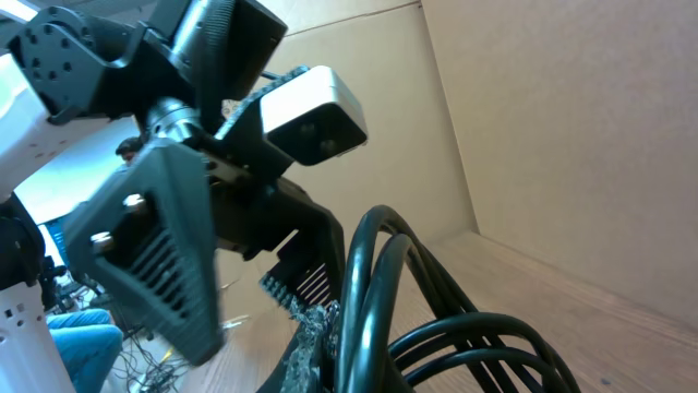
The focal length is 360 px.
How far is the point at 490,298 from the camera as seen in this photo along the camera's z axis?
2.271 ft

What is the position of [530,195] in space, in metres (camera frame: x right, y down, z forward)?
(0.361, 0.002, 0.690)

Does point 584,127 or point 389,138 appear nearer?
point 584,127

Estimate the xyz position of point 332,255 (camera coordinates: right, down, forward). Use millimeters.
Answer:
(-9, 38, 222)

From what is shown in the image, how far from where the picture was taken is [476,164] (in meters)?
0.86

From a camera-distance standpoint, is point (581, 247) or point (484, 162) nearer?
point (581, 247)

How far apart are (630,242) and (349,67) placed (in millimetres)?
731

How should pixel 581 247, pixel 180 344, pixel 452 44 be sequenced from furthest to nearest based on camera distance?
1. pixel 452 44
2. pixel 581 247
3. pixel 180 344

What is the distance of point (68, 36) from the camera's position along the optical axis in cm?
21.1

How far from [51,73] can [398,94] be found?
2.799ft

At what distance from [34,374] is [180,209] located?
0.38 m

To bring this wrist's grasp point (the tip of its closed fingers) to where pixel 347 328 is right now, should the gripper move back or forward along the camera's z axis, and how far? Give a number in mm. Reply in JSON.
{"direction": "back", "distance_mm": 25}

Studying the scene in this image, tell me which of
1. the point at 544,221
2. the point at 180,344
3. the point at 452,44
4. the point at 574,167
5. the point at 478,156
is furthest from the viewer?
the point at 478,156

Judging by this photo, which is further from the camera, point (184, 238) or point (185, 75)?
point (185, 75)

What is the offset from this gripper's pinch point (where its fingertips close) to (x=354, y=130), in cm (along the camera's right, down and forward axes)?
(0.5, -6.8, 8.8)

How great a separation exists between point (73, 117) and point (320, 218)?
0.563ft

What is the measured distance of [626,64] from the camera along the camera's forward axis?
0.42 metres

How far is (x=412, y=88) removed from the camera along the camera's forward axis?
3.232 ft

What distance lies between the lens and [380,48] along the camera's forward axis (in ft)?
3.16

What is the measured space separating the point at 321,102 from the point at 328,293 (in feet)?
0.38

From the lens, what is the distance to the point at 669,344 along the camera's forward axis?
1.495ft

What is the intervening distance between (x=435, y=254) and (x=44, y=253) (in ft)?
2.77

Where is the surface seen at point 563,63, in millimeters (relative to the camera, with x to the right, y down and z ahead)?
(316, -191, 511)

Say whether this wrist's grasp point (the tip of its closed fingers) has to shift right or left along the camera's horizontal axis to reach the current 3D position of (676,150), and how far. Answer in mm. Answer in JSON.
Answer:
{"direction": "right", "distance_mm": 377}

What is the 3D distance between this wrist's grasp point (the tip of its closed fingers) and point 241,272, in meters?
0.92

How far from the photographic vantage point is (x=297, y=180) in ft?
3.15

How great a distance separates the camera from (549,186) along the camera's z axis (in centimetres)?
63.2
